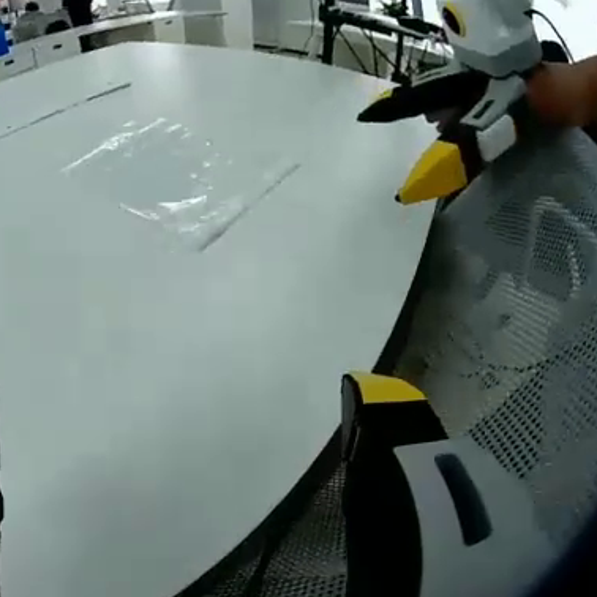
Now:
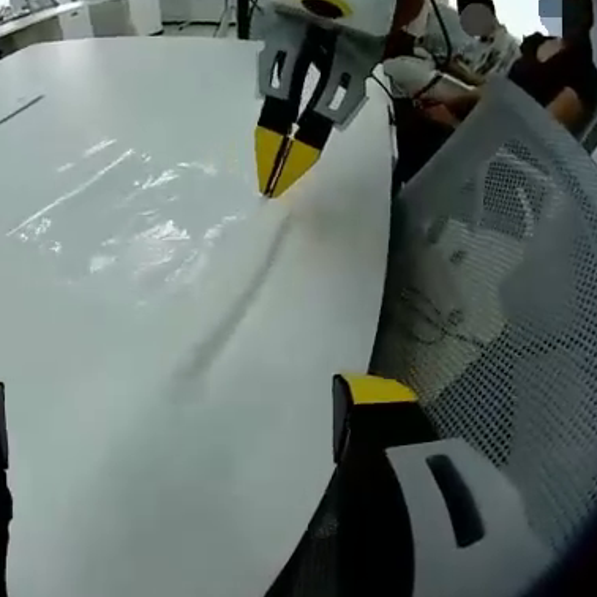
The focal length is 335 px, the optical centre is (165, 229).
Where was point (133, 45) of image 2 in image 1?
[222, 53]
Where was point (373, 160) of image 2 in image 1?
hidden
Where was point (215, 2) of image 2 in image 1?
[304, 29]
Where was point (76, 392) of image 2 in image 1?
[109, 312]
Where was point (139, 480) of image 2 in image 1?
[143, 401]
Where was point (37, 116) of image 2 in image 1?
[123, 99]
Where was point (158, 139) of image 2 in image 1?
[231, 131]
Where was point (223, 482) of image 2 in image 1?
[224, 420]
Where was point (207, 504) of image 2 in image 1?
[202, 440]
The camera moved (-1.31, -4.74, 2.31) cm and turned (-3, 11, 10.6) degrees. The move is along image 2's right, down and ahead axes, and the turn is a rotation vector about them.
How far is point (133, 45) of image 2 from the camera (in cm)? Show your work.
In image 1: (222, 53)
Lens distortion: too large to triangulate
Estimated depth ≈ 79.3 cm
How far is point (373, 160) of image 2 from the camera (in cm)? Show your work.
In image 1: hidden, so can't triangulate
Estimated depth ≈ 32.4 cm
